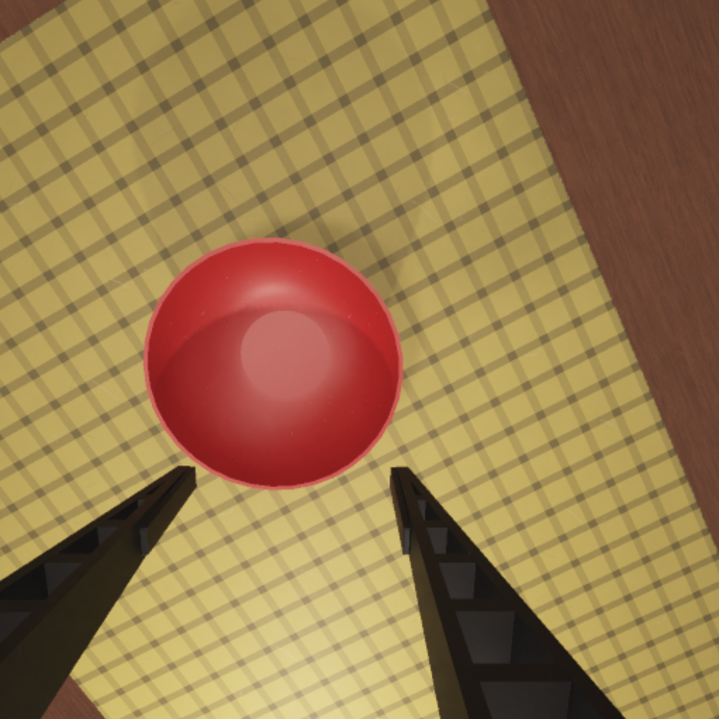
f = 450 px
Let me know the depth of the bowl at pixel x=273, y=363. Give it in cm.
~37.9 cm
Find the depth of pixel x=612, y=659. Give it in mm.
~454 mm
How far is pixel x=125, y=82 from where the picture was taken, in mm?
~336 mm
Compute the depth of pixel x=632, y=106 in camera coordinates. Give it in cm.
~123.2 cm
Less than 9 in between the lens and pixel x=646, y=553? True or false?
False
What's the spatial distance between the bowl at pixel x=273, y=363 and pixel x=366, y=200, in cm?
~15.3 cm
